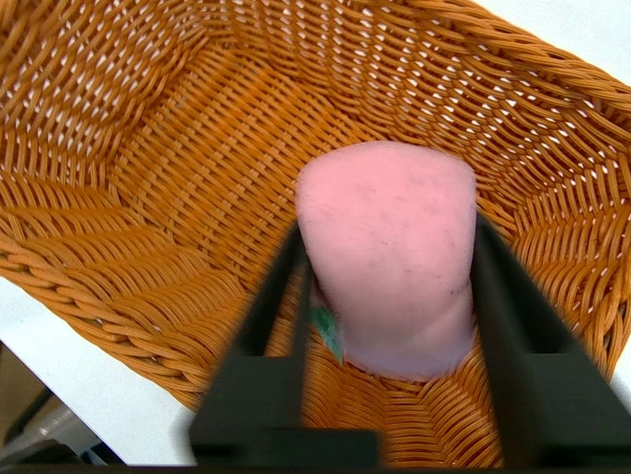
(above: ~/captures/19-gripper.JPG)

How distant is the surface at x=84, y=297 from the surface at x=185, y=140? 5.0 in or so.
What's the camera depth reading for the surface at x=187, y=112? The depth is 10.1 in.
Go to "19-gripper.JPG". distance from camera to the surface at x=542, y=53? Depth: 6.5 in.
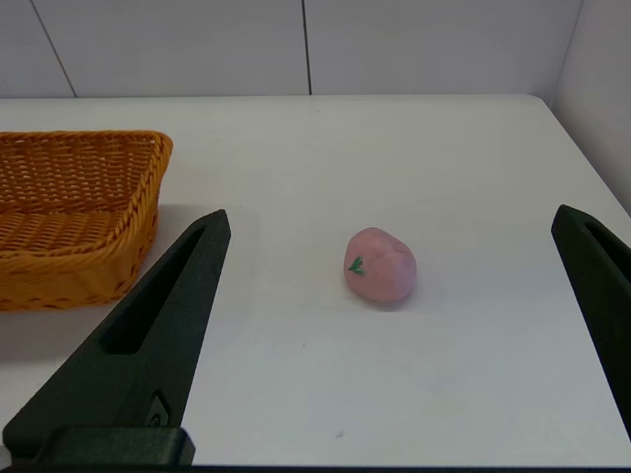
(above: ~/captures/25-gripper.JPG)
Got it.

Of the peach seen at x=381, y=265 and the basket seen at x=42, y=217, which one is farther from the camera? The basket is further away.
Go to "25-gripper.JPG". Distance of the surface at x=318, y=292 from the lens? Roughly 13.4 in from the viewpoint.
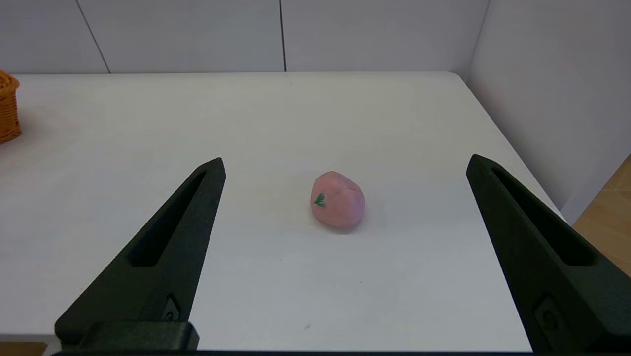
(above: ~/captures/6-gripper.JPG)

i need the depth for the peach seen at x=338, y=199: 12.1 in, roughly.
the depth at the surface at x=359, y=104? It's 21.4 in away.
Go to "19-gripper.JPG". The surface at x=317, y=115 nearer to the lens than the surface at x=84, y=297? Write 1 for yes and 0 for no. 0
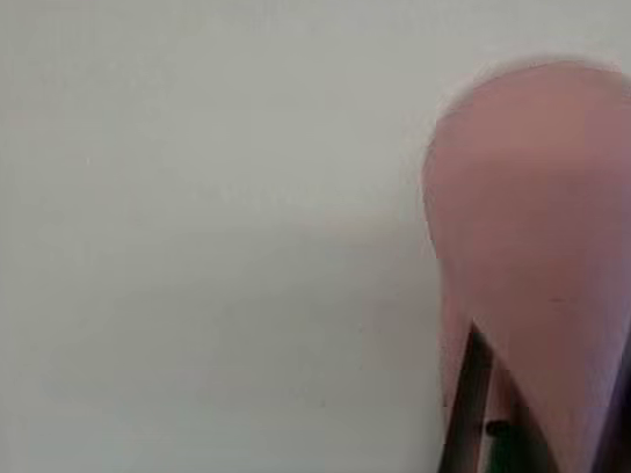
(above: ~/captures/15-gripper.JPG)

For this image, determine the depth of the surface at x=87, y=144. It's 6.1 in away.
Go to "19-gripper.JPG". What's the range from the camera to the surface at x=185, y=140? The depth is 9.9 in.
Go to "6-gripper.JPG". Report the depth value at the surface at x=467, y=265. Somewhere near 11.4 in.
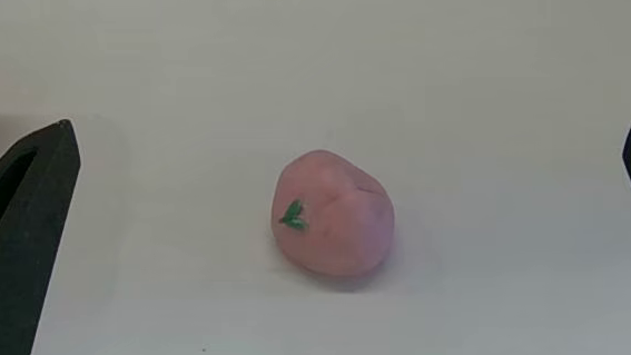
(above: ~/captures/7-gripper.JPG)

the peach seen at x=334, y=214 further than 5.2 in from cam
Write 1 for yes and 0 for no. 1
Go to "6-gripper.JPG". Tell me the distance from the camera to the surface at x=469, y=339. The depth is 9.4 in.
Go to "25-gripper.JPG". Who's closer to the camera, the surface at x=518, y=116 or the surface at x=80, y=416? The closer one is the surface at x=80, y=416.
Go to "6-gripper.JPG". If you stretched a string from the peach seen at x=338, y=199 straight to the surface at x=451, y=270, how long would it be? Straight line: 4.8 in.
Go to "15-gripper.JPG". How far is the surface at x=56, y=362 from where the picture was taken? 6.1 in from the camera.
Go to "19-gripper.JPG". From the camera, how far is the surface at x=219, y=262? Its depth is about 9.1 in.
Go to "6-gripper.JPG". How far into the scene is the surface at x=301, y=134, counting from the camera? Its depth is about 18.6 in.
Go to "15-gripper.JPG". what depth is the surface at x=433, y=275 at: I'd say 5.7 in.
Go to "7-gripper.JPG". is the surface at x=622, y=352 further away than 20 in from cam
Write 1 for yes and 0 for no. 0
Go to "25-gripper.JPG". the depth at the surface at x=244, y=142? I'd say 22.0 in.
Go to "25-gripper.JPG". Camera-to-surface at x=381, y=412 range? Maybe 10.1 in.
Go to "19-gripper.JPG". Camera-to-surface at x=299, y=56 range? The surface at x=299, y=56 sits about 9.5 in away.
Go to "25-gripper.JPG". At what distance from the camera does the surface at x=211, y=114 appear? 25.2 in, roughly.
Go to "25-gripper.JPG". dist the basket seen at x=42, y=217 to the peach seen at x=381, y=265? Somewhere around 13.7 in.
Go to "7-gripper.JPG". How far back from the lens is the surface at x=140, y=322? The depth is 12.2 in.
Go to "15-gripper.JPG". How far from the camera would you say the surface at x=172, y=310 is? Somewhere near 6.0 in.
